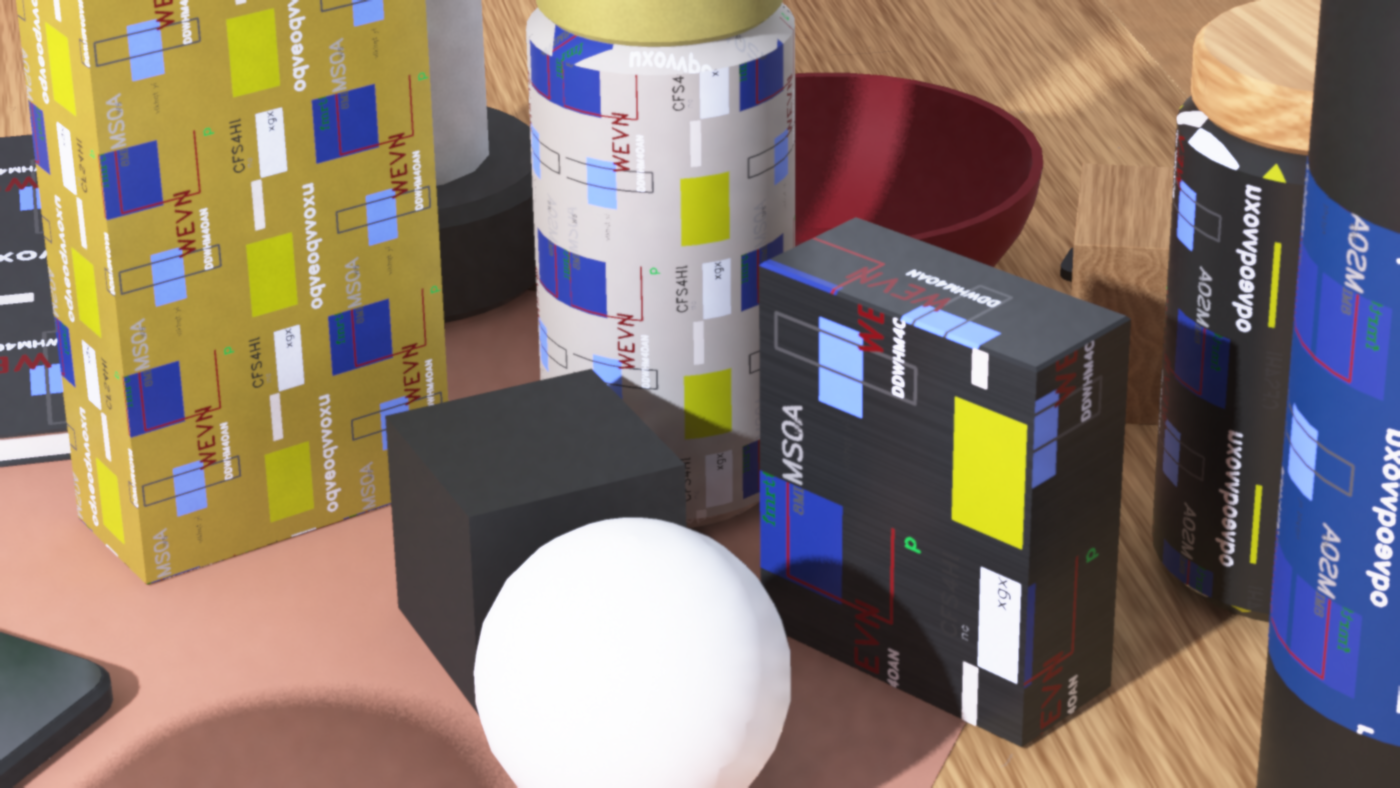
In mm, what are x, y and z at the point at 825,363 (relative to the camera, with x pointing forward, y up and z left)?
(712, 7, -28)

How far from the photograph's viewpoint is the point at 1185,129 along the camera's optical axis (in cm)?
72.5

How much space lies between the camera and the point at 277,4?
0.736m

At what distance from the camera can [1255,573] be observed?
2.452 feet

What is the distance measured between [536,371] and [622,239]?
12.4 cm

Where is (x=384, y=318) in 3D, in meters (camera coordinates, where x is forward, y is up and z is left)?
(0.788, 0.018, 0.077)

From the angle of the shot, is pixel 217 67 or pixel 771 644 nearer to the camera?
pixel 771 644

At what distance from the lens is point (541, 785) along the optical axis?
662 millimetres

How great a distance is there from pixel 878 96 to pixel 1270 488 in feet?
0.820

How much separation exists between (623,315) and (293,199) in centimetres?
8.3

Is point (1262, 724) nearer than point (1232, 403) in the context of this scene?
Yes

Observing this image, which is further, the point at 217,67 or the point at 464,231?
the point at 464,231

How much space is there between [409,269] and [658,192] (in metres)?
0.073

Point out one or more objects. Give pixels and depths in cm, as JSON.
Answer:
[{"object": "box", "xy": [942, 474], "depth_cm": 69.9}]

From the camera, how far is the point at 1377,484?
0.621m

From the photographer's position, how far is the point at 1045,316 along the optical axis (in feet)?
2.262

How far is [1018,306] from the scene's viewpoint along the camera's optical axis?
0.694 metres

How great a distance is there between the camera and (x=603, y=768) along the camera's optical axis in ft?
2.138
